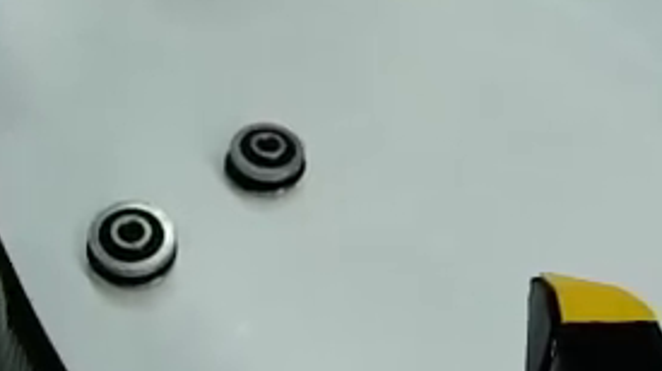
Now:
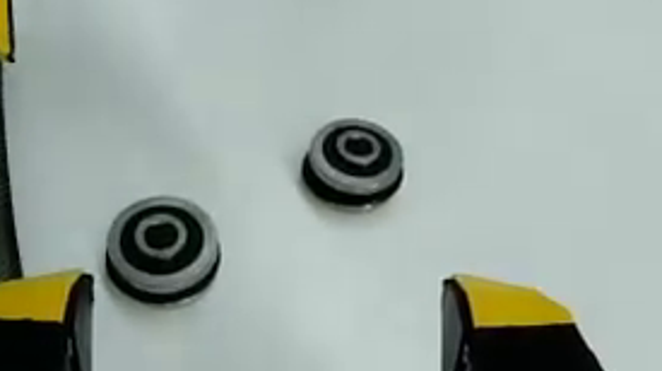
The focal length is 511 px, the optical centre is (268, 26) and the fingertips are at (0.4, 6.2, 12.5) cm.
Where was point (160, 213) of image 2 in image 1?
[127, 214]
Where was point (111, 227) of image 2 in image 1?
[91, 227]
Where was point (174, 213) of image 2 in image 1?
[138, 213]
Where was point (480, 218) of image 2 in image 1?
[387, 196]
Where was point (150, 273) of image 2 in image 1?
[125, 261]
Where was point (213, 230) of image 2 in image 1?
[169, 224]
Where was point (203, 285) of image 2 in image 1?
[166, 268]
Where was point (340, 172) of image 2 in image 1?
[256, 165]
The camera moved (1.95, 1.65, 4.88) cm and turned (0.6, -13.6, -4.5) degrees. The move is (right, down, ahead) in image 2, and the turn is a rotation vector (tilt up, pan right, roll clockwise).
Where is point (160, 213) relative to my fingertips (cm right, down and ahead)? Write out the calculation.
Match in image 1: (127, 214)
Lens distortion: too large to triangulate
Estimated depth ≈ 18.4 cm
Right of the camera ≈ -4.2 cm
Down from the camera ≈ 7.2 cm
Offset = (right, down, depth) - fingertips = (-4.2, 7.2, 18.4) - (0.4, 6.2, 12.5) = (-4.6, 1.0, 5.9) cm
Between the fingers? no
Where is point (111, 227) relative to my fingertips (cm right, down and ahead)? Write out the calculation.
Match in image 1: (91, 227)
Lens distortion: too large to triangulate
Estimated depth ≈ 17.7 cm
Right of the camera ≈ -5.9 cm
Down from the camera ≈ 7.6 cm
Offset = (right, down, depth) - fingertips = (-5.9, 7.6, 17.7) - (0.4, 6.2, 12.5) = (-6.3, 1.4, 5.2) cm
Between the fingers? no
